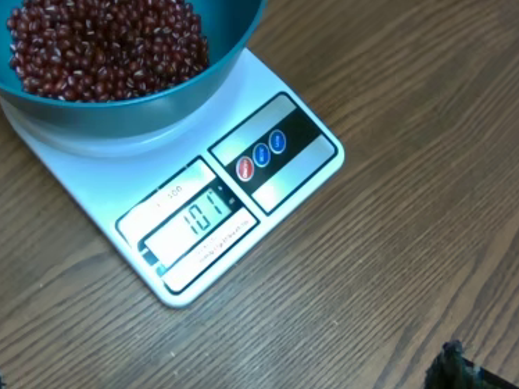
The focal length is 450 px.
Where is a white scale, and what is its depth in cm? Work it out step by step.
Location: (188, 188)
Opposite edges: (86, 210), (258, 61)
Size in the image = sqrt((258 - 86)**2 + (210 - 61)**2) = 228 px
Real size ~ 14.8 cm
Depth = focal length * real size / size in the image = 450 * 14.8 / 228 = 29.2 cm
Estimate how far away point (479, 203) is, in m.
0.303
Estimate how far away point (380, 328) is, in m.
0.271
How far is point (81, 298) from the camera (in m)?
0.264
